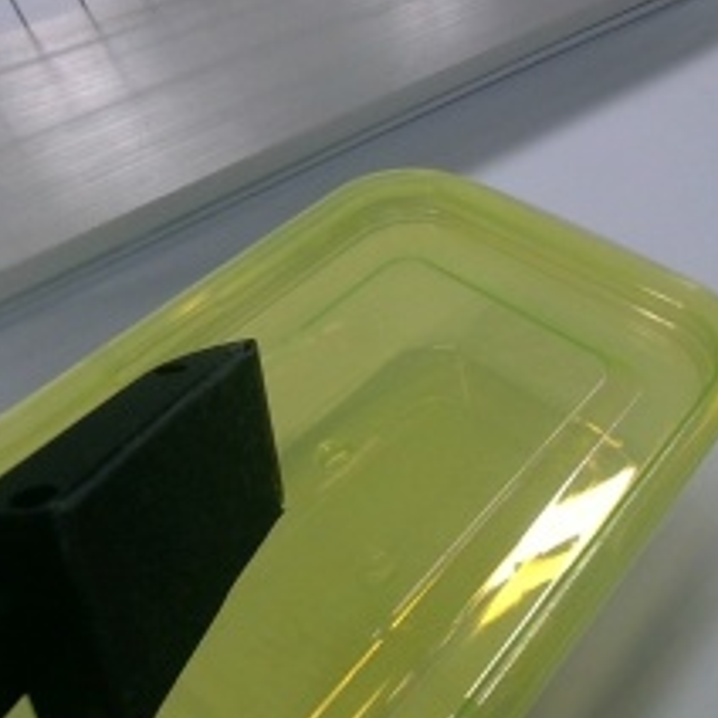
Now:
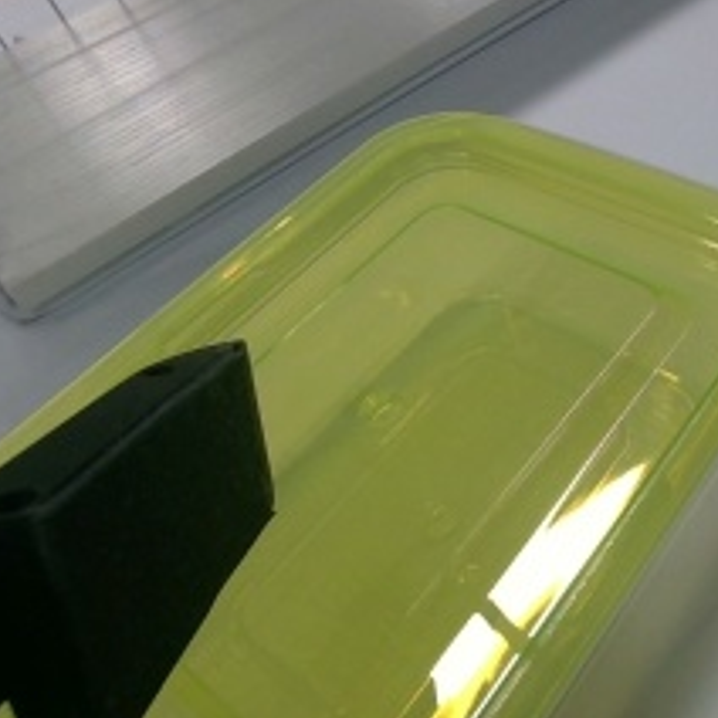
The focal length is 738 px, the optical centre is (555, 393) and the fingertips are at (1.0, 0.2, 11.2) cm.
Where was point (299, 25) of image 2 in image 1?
[273, 59]
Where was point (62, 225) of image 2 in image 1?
[7, 234]
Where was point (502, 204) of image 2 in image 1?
[464, 261]
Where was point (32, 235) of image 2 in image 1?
out of view
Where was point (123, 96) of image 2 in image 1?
[83, 109]
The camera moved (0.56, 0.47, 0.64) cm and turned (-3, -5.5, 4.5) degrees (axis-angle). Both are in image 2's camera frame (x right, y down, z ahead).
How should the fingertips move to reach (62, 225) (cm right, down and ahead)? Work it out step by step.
Same point in image 1: (7, 234)
Lens distortion: small
Corrected for the turn = (7, 234) rotated by (3, 5.5, -4.5) degrees = (93, 243)
Parallax in x = 93 - 62 = 31 px
Pixels from centre = 93 - 555 = -462 px
Depth = (focal length * move right - pixels from centre * move ahead) / parallax = (738 * 0.56 - (-462) * 0.64) / 31 = (413.28 - (-295.68)) / 31 = 708.96 / 31 = 22.9 cm
Right of the camera ~ -15.5 cm
Down from the camera ~ -5.3 cm
From the fingertips = (right, down, depth) - fingertips = (-15.5, -5.3, 22.9) - (1.0, 0.2, 11.2) = (-16.5, -5.5, 11.7) cm
Would the fingertips close on that exact spot? no
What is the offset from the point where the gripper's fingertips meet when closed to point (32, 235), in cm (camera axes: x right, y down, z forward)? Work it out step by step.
Same point in image 1: out of view, so can't triangulate
Depth ~ 22.7 cm
Right of the camera ~ -16.3 cm
Down from the camera ~ -4.9 cm
From the fingertips = (right, down, depth) - fingertips = (-16.3, -4.9, 22.7) - (1.0, 0.2, 11.2) = (-17.3, -5.1, 11.5) cm
Would the fingertips close on that exact spot? no
